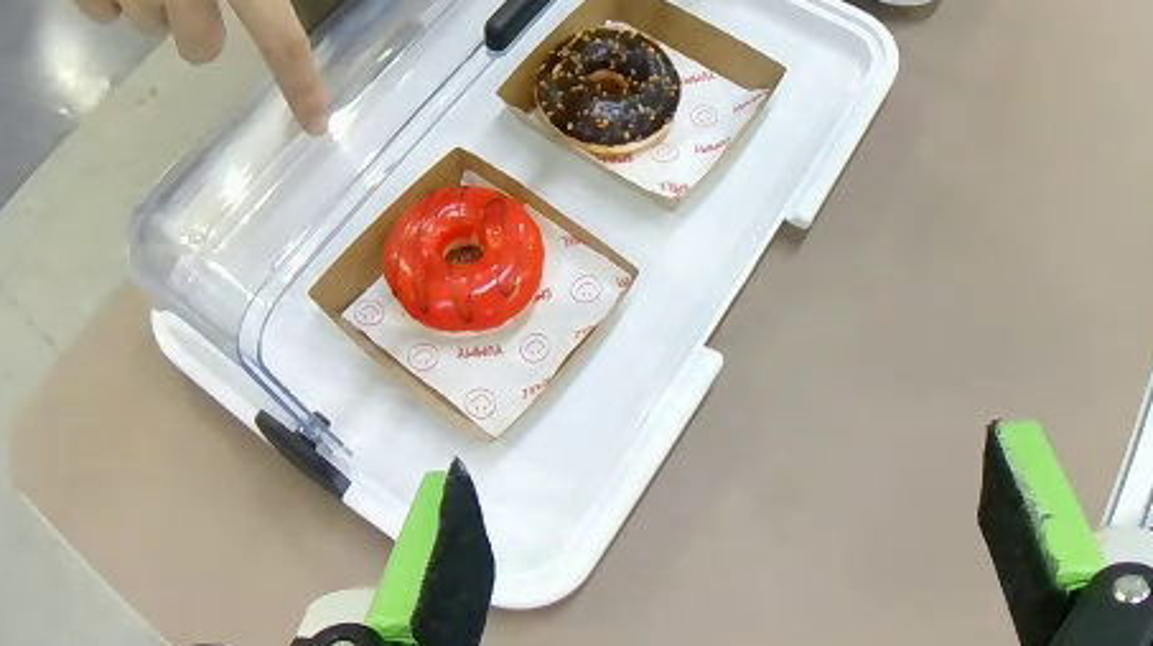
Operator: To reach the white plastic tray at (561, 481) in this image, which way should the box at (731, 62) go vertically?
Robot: Down.
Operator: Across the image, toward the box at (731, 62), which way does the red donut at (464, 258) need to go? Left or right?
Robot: Right.
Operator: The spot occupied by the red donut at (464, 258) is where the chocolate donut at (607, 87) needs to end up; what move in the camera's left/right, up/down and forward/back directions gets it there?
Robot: Left by 0.080 metres / down by 0.105 metres / back by 0.056 metres.
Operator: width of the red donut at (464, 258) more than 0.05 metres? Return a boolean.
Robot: True
